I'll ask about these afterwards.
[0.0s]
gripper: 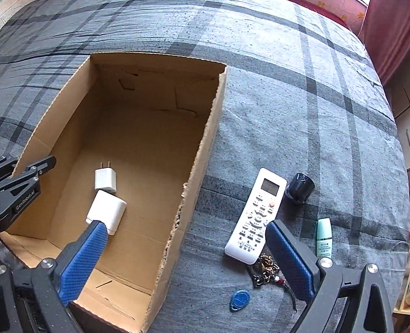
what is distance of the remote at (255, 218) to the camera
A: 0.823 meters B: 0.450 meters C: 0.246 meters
C: 0.246 meters
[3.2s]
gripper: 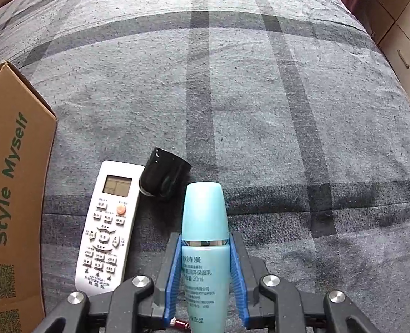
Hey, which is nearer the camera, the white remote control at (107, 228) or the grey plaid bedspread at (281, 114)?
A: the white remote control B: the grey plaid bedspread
A: the white remote control
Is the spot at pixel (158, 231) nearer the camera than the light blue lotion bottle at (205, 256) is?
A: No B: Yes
A: No
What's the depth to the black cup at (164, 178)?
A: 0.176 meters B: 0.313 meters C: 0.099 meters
A: 0.176 meters
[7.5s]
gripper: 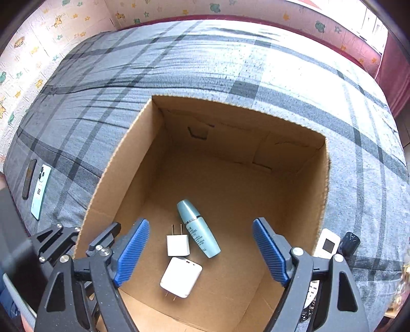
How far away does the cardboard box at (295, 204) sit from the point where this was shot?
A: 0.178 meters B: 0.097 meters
A: 0.178 meters
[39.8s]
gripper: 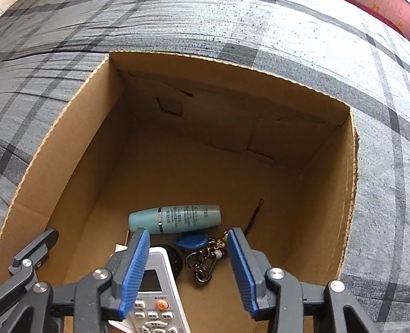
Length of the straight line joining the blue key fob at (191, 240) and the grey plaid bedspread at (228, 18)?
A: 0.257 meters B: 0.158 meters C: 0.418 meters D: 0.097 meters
C: 0.418 meters
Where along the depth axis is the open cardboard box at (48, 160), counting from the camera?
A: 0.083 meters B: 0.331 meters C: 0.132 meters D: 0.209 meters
C: 0.132 meters
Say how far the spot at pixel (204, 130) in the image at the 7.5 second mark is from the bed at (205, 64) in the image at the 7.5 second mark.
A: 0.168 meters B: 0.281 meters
B: 0.281 meters
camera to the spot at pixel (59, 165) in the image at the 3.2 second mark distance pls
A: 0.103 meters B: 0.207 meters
B: 0.207 meters
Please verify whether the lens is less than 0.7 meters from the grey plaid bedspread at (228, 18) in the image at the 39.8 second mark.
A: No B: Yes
B: Yes
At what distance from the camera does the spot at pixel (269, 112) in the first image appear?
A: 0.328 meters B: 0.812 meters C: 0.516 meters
A: 0.328 meters
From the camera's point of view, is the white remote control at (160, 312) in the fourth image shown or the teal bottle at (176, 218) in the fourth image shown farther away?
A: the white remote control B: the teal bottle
B: the teal bottle
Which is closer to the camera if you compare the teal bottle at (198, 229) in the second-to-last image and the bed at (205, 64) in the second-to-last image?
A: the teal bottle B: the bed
A: the teal bottle
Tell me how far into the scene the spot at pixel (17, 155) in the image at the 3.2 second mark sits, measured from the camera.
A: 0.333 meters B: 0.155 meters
B: 0.155 meters
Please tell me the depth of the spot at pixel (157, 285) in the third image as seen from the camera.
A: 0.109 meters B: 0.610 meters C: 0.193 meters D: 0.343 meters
C: 0.193 meters
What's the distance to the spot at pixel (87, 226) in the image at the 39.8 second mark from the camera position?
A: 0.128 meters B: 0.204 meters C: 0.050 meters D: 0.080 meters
B: 0.204 meters
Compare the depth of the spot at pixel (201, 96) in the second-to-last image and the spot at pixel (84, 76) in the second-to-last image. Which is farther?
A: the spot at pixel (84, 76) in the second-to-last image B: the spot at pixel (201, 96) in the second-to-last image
A: the spot at pixel (84, 76) in the second-to-last image
